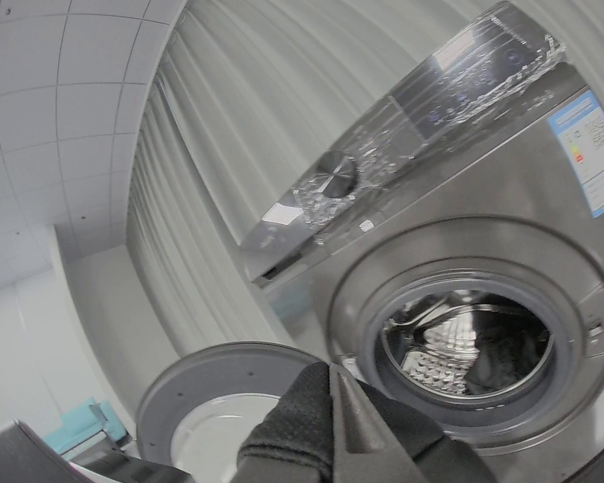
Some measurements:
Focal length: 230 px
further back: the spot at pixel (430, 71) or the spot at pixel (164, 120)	The spot at pixel (164, 120).
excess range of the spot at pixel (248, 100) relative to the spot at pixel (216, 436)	74.1cm.
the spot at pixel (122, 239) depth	369.7cm.
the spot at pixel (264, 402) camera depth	32.1cm.
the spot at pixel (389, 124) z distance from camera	22.5cm.
